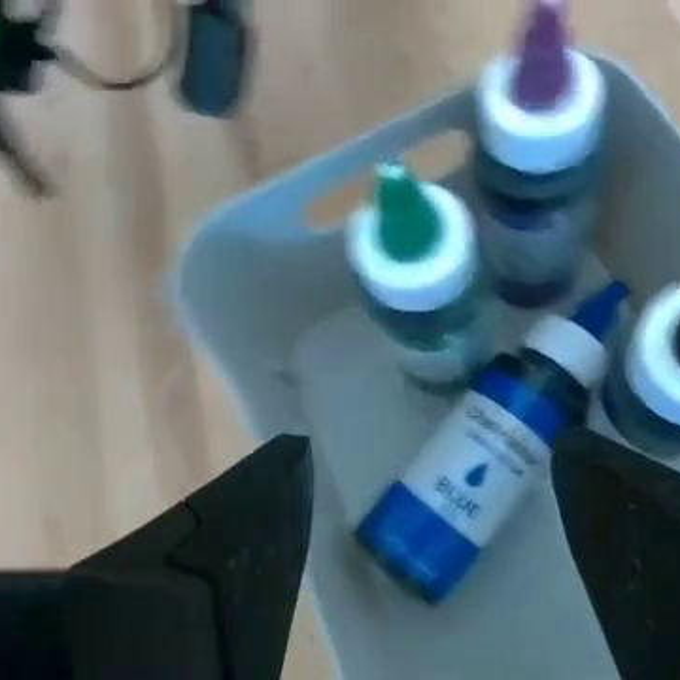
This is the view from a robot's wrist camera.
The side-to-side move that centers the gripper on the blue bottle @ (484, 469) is 2.0 centimeters to the right.
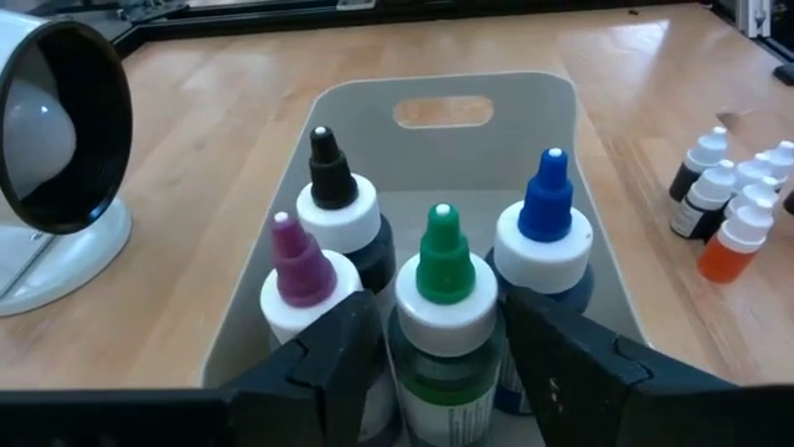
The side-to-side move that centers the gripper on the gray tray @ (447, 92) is 1.6 centimeters to the right.
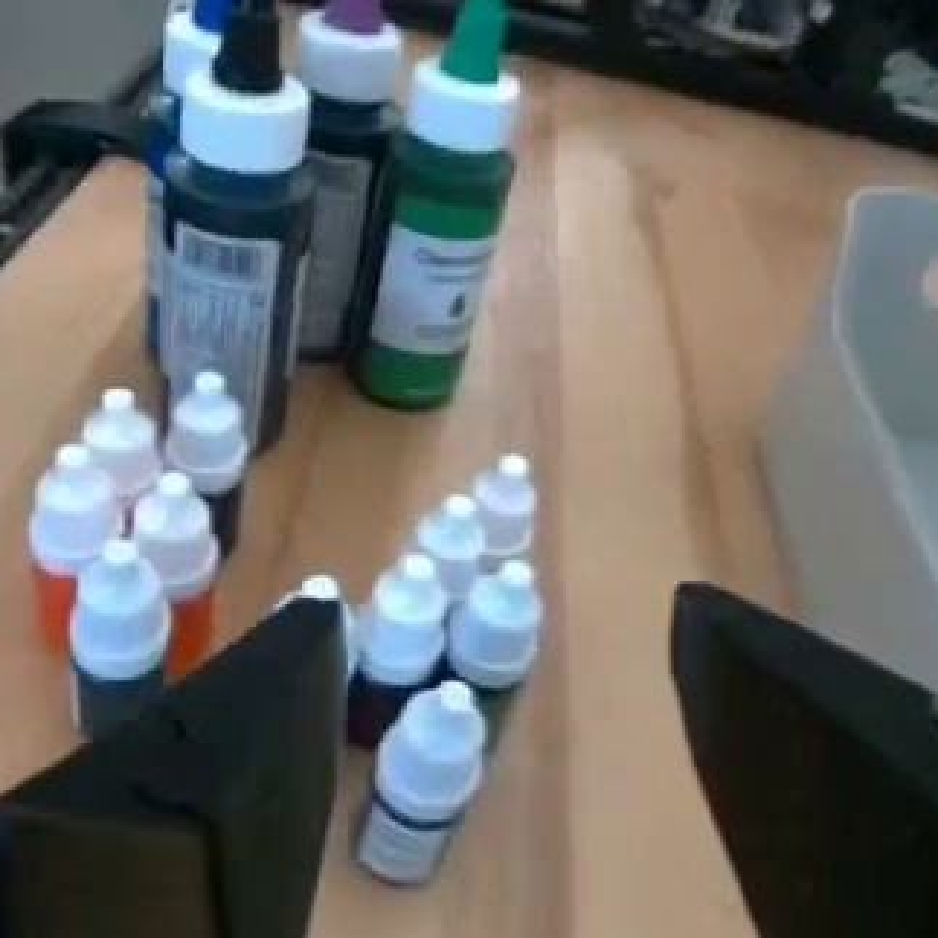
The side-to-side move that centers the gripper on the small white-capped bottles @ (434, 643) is 0.9 centimeters to the left.
